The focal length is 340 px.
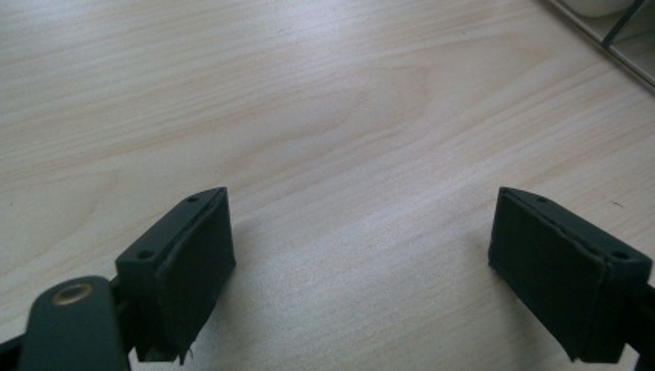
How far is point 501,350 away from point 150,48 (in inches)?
6.84

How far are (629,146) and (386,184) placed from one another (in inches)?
3.62

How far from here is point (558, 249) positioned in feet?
0.218

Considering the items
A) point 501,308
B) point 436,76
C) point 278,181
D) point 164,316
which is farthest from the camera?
point 436,76

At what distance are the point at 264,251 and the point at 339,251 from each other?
0.074 feet

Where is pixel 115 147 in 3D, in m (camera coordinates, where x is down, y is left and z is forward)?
(-0.014, 0.078, 0.122)

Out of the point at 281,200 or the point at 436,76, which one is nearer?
the point at 281,200

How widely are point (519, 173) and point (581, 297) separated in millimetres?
63

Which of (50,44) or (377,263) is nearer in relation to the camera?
(377,263)

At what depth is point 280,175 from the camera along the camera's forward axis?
0.116m

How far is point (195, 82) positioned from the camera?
0.138 meters

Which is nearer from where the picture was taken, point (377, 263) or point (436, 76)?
point (377, 263)

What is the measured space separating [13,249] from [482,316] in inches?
5.54

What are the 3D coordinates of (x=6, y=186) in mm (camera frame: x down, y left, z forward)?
(0, 110, 114)

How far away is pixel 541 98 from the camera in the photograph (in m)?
0.133

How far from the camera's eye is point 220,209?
8.0 centimetres

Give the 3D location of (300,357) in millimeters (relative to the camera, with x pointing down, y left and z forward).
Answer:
(45, 7, 88)

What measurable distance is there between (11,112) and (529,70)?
0.691ft

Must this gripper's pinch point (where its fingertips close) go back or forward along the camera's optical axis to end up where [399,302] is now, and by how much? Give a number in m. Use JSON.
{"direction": "back", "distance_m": 0.019}

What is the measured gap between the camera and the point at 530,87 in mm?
136

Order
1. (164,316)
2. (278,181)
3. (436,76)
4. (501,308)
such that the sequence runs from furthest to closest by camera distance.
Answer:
1. (436,76)
2. (278,181)
3. (501,308)
4. (164,316)

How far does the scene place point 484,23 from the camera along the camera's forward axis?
6.13 inches

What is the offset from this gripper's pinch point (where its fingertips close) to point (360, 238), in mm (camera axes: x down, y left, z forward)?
(9, -1, -9)

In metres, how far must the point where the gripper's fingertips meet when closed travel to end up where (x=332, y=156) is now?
0.020

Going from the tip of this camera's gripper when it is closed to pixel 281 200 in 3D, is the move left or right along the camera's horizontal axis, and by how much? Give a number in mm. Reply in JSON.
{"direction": "left", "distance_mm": 25}

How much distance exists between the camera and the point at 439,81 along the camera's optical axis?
0.452ft

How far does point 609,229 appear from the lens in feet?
0.347
